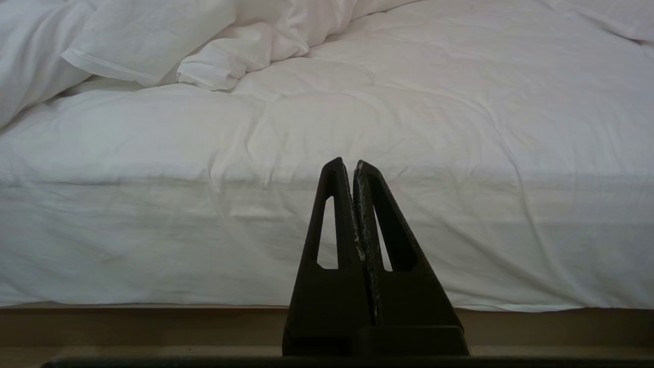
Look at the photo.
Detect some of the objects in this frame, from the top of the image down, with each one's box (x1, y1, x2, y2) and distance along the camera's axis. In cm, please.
1. white blanket: [62, 0, 415, 90]; 49.8 cm
2. white bed: [0, 1, 654, 311]; 40.1 cm

